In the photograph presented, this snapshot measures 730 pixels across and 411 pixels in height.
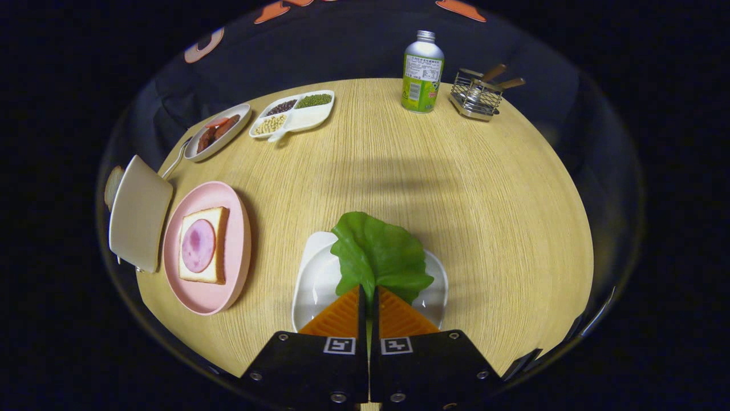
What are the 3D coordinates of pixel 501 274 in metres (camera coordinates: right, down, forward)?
(0.142, 0.077, 0.159)

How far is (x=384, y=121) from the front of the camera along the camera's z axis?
27.1 cm

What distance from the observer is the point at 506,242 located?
0.568ft

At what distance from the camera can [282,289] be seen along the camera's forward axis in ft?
0.561

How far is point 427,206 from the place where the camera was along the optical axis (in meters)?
0.200

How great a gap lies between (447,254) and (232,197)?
10.68 inches

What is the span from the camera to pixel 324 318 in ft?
0.300

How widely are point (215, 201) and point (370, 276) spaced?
255 mm

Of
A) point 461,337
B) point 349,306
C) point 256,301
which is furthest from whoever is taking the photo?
point 256,301

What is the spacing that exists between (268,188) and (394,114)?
24.4 cm

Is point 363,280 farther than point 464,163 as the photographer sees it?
No

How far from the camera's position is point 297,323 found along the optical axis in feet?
0.481

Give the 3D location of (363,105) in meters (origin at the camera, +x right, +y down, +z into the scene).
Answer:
(-0.016, -0.234, 0.300)

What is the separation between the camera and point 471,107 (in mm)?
249

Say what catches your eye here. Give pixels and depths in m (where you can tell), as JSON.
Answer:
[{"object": "sausage dish", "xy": [219, 132]}, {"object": "round wooden table", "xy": [485, 188], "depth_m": 0.205}, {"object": "pink plate", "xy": [236, 274]}, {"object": "wire caddy", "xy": [476, 94]}, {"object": "bottle", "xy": [422, 71]}, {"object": "white tray", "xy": [313, 279], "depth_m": 0.173}]

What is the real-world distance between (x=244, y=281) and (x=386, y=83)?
51.2 centimetres

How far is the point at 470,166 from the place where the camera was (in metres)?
0.221

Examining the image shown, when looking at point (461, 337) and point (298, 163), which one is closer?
point (461, 337)
